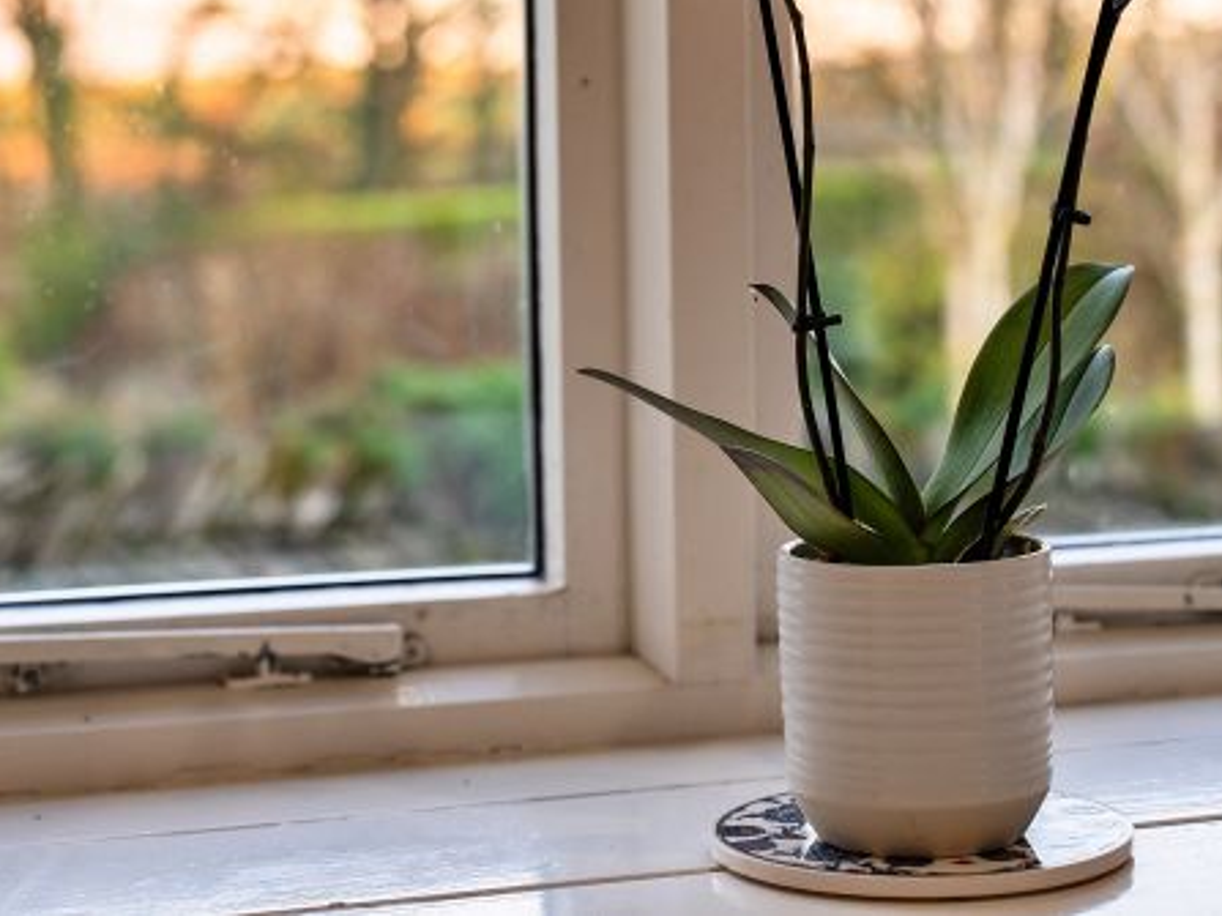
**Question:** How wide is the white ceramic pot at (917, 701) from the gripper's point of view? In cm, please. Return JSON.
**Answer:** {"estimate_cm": 11.3}

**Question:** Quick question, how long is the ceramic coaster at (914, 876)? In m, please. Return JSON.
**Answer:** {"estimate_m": 0.162}

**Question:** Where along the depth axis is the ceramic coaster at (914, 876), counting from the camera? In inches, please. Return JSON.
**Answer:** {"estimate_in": 56.6}

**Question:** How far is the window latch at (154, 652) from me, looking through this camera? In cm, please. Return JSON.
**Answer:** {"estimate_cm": 167.2}

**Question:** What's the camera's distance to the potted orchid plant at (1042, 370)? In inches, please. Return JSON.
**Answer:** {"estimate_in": 59.5}

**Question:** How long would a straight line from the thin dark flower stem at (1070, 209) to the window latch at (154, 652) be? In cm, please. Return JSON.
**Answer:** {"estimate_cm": 48.5}

